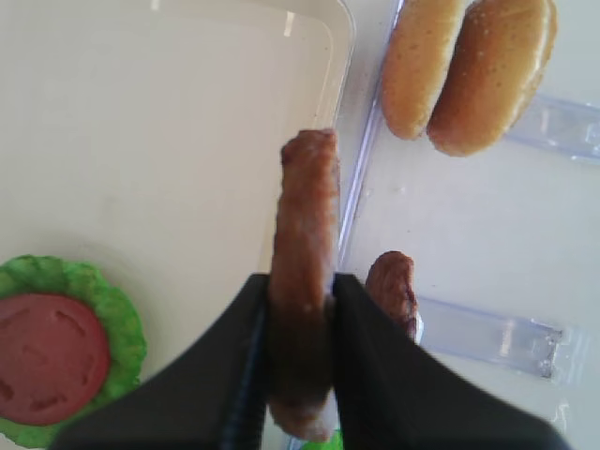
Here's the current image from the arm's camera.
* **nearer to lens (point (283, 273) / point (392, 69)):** point (283, 273)
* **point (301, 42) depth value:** 302 millimetres
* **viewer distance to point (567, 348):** 310 millimetres
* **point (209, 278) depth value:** 307 millimetres
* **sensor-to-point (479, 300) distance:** 308 millimetres
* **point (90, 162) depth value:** 303 millimetres
